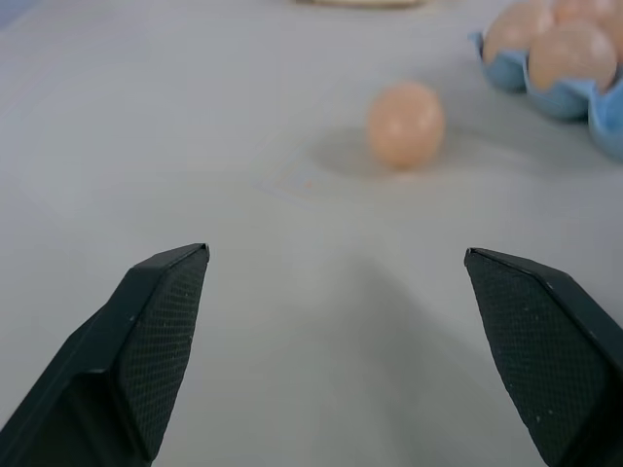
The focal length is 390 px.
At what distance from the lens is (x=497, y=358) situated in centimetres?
8.7

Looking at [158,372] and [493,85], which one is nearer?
[158,372]

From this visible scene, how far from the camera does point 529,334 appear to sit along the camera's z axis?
75 mm

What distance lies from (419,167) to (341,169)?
39 mm

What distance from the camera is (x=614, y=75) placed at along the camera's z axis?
0.19m

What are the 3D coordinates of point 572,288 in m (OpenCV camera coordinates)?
(0.048, 0.010, 0.069)

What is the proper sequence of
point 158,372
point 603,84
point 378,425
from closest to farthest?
point 158,372, point 378,425, point 603,84

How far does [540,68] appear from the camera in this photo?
0.685 feet

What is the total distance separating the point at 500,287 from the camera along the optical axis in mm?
85

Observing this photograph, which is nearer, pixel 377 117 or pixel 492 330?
pixel 492 330

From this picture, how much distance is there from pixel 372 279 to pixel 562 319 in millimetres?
79

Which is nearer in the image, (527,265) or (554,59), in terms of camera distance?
(527,265)

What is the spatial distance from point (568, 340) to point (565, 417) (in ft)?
0.04

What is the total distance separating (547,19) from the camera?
221 mm

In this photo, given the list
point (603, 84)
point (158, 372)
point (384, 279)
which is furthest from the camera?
point (603, 84)

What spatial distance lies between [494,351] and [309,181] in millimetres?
126

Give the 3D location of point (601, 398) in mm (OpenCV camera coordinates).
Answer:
(44, 25, 58)

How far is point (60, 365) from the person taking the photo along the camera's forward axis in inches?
2.27

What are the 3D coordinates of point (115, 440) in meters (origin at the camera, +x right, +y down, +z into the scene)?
(-0.032, 0.034, 0.062)

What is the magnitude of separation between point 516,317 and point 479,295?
0.058 ft

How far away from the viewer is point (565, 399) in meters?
0.07

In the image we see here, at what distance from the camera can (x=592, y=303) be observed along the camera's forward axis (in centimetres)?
6.7

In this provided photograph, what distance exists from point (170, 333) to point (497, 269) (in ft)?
0.24
